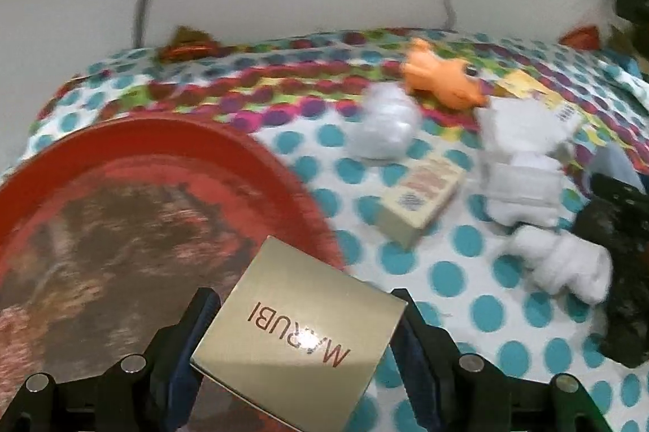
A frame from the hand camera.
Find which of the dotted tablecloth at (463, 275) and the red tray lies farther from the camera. red tray
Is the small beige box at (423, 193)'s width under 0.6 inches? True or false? false
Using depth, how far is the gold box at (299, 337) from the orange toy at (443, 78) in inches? 10.1
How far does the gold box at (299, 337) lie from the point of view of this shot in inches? 3.3
